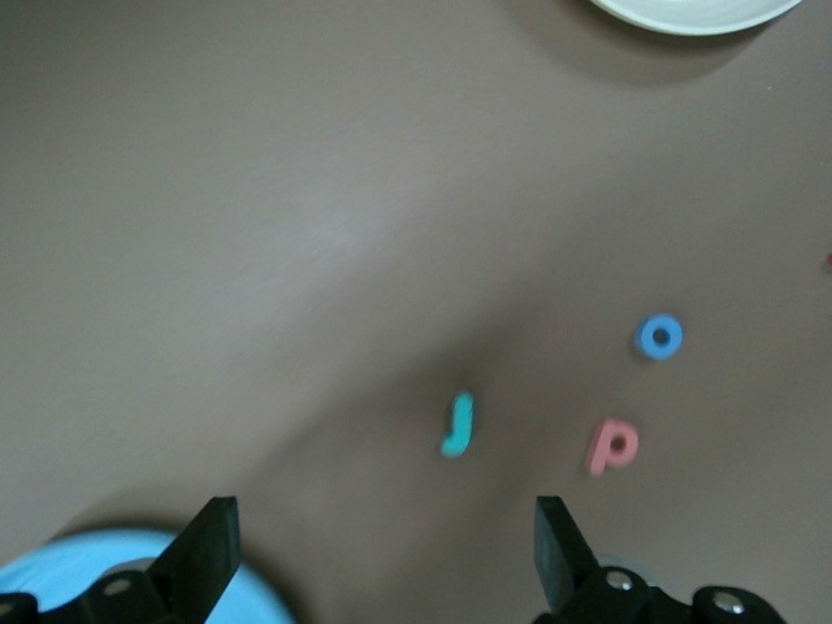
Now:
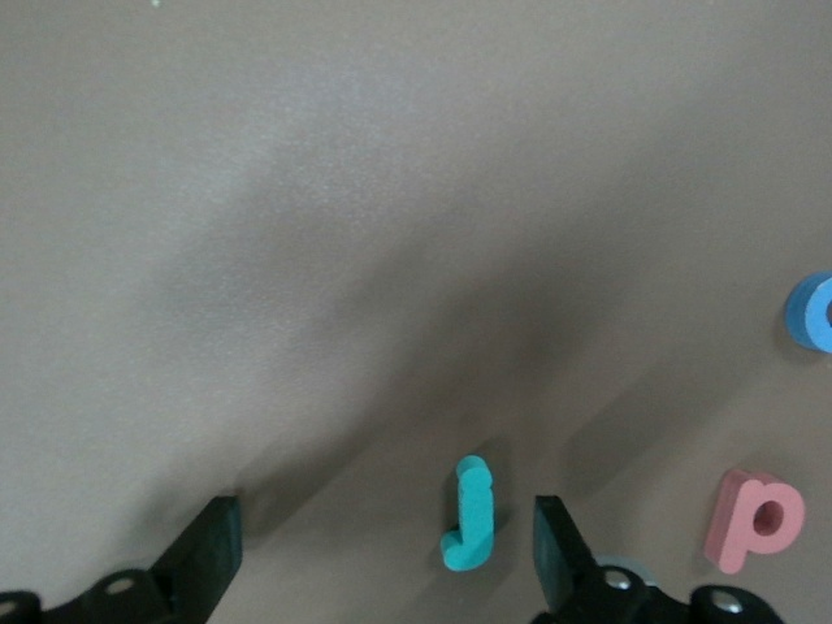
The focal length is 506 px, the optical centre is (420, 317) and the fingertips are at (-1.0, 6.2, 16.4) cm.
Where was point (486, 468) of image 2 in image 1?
[469, 400]
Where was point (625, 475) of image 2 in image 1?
[543, 415]
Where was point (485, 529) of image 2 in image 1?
[466, 434]
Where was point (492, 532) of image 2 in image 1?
[469, 436]
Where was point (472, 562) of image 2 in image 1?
[457, 452]
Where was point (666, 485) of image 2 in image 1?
[564, 423]
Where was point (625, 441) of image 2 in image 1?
[545, 396]
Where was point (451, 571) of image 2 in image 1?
[444, 457]
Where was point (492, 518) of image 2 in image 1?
[470, 428]
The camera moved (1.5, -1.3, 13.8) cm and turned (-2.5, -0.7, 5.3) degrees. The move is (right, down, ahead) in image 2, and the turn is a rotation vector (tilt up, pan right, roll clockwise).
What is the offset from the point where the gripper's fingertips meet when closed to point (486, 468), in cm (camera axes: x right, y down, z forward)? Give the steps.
In image 1: (469, 400)
Lens distortion: small
With the camera's turn undone = (469, 400) rotated by (2.5, 0.7, -5.3) degrees = (481, 372)
Disparity in y = 372 - 468 = -96 px
Pixels from centre = 372 - 317 = 55 px
Depth = (focal length * move down - pixels from centre * move ahead) / disparity = (506 * (-1.3) - 55 * 13.8) / (-96) = (-657.8 - 759) / (-96) = -1416.8 / (-96) = 14.8 cm
Right of the camera = (x - centre x) * depth / focal length = (486 - 420) * 14.8 / 506 = 1.9 cm
Down from the camera = (y - centre y) * depth / focal length = (468 - 317) * 14.8 / 506 = 4.4 cm
From the fingertips = (right, down, depth) - fingertips = (1.9, 4.4, 14.8) - (-1.0, 6.2, 16.4) = (2.9, -1.8, -1.6) cm
Between the fingers? no
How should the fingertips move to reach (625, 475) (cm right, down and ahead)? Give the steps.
In image 1: (543, 415)
Lens distortion: small
With the camera's turn undone = (543, 415) rotated by (2.5, 0.7, -5.3) degrees = (556, 381)
Disparity in y = 381 - 475 = -94 px
Pixels from centre = 381 - 317 = 64 px
Depth = (focal length * move down - pixels from centre * move ahead) / disparity = (506 * (-1.3) - 64 * 13.8) / (-94) = (-657.8 - 883.2) / (-94) = -1541 / (-94) = 16.4 cm
Right of the camera = (x - centre x) * depth / focal length = (625 - 420) * 16.4 / 506 = 6.6 cm
Down from the camera = (y - centre y) * depth / focal length = (475 - 317) * 16.4 / 506 = 5.1 cm
From the fingertips = (right, down, depth) - fingertips = (6.6, 5.1, 16.4) - (-1.0, 6.2, 16.4) = (7.6, -1.1, 0.0) cm
Between the fingers? no
